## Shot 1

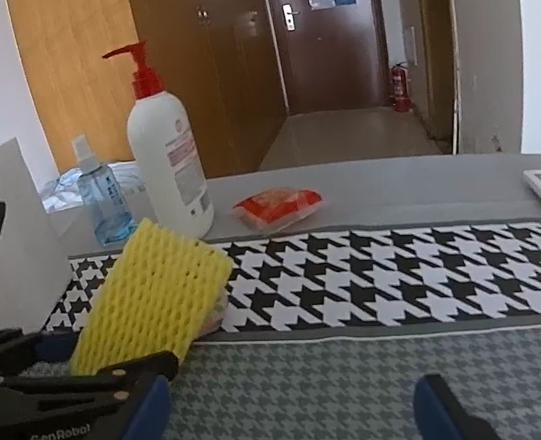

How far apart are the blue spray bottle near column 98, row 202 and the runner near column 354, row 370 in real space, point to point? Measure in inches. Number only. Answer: 12.8
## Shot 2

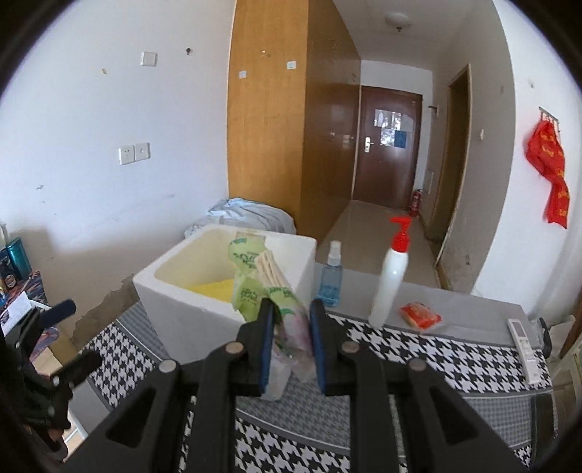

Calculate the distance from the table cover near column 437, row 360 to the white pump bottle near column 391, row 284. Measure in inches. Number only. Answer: 6.7
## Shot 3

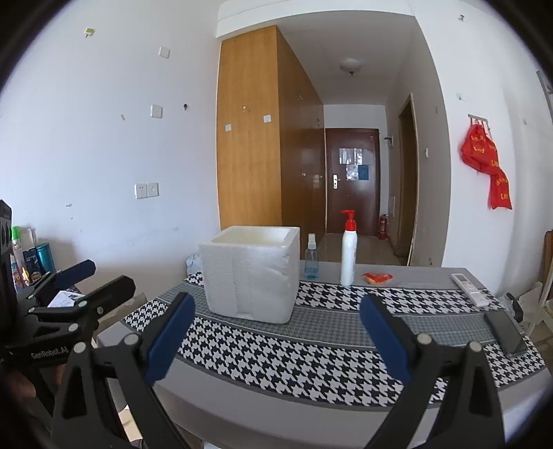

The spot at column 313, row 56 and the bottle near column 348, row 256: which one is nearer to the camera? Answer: bottle near column 348, row 256
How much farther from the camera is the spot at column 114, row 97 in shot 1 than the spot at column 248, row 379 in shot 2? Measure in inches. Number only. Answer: 52.5
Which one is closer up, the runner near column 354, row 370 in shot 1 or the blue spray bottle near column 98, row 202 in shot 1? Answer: runner
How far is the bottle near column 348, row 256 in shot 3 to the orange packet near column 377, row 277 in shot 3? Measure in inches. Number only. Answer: 4.5
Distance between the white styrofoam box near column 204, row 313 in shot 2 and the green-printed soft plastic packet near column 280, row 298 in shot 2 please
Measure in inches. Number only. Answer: 4.1
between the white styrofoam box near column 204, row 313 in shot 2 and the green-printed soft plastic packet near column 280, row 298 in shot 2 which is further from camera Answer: white styrofoam box
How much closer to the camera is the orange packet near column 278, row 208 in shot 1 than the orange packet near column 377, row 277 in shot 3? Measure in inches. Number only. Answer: 6.7
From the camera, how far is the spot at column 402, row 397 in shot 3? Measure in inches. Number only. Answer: 1.7
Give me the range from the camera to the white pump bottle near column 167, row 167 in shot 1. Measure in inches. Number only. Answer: 13.2
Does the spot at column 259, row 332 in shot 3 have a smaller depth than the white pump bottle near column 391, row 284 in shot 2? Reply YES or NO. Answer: NO.
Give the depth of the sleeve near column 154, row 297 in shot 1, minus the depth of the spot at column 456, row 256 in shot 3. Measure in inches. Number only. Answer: -34.9
